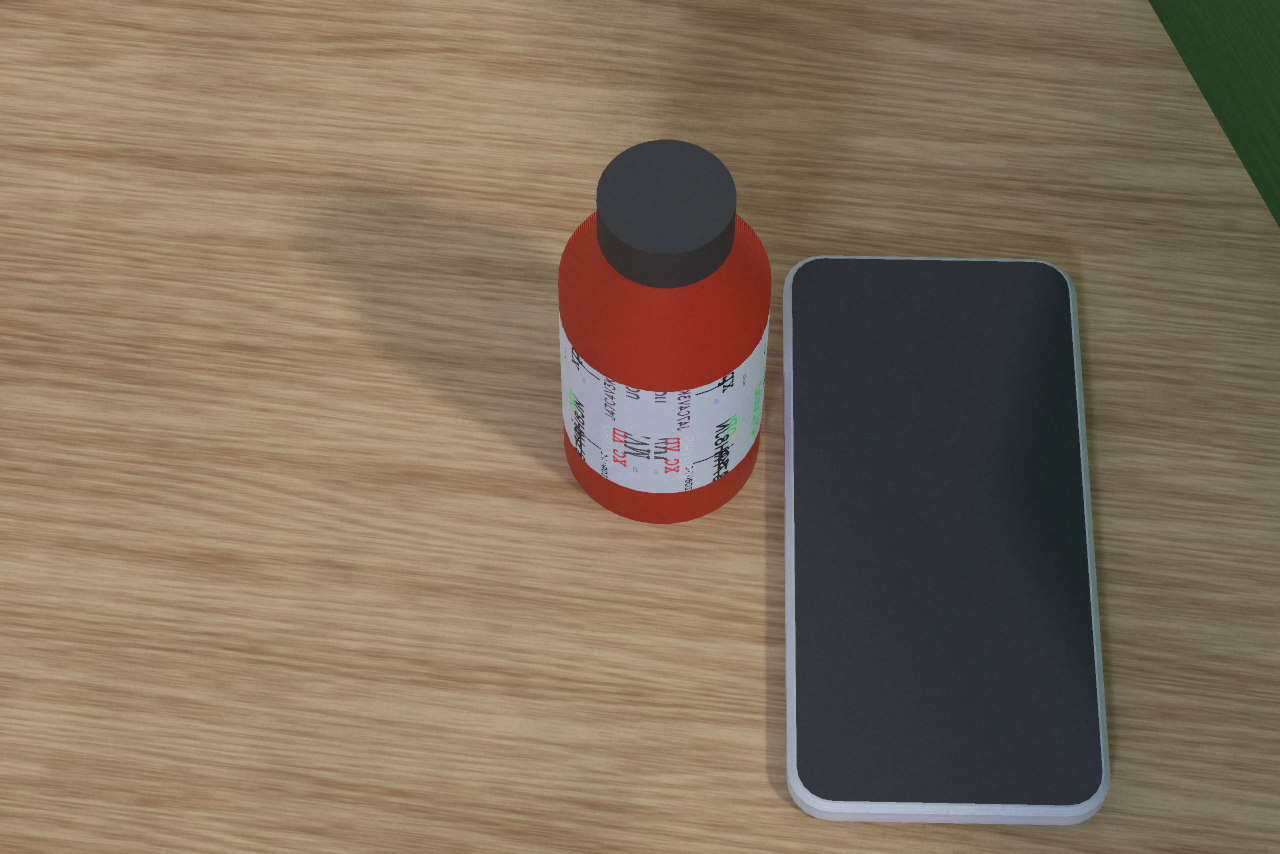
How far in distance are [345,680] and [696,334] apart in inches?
4.73

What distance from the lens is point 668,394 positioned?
25.09 inches

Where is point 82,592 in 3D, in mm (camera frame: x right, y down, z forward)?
(-131, 39, 678)

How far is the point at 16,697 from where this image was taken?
0.664 m

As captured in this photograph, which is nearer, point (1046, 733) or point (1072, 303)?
point (1046, 733)

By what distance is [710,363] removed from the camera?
0.630 metres

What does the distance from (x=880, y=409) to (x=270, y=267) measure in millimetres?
159

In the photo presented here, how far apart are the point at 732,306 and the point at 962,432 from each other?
3.59 inches

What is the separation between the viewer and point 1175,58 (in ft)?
2.497

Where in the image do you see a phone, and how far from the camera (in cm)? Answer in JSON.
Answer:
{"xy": [939, 545], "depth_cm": 67.6}

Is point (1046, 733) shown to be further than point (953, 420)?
No

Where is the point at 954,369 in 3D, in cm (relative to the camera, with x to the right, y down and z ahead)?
(7.7, -1.4, 70.1)

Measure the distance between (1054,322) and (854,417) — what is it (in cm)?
5.7

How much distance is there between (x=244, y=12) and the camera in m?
0.768

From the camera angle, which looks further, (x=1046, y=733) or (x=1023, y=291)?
(x=1023, y=291)

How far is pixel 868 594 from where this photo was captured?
669 mm

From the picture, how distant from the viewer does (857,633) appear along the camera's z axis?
66.4 cm

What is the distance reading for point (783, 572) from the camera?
2.235 feet
